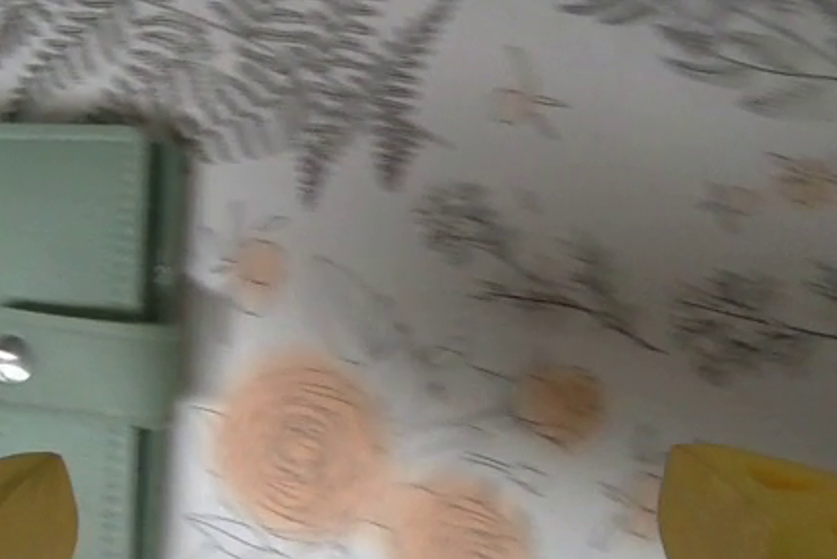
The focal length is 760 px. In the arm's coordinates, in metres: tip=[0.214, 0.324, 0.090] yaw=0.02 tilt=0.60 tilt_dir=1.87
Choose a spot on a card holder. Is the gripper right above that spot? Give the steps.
Card holder: at (2, 312)
Spot straight below the gripper: (427, 401)
Error right in the picture ≈ -0.089 m
Error up in the picture ≈ 0.021 m
Picture right, in the arm's axes = (cos(yaw), sin(yaw)) = (cos(0.02), sin(0.02)) = (1.000, 0.020)
Picture up, in the arm's axes = (-sin(yaw), cos(yaw)) = (-0.020, 1.000)
Move = error right × picture right + error up × picture up = -0.089 × (1.000, 0.020) + 0.021 × (-0.020, 1.000) = (-0.089, 0.019) m
Goal = tip + move = (0.214, 0.324) + (-0.089, 0.019) = (0.125, 0.343) m
Length of the move = √((-0.089)² + 0.019²) = 0.091 m
Lined up (within 0.02 m)? 0.091 ≥ 0.02, so no
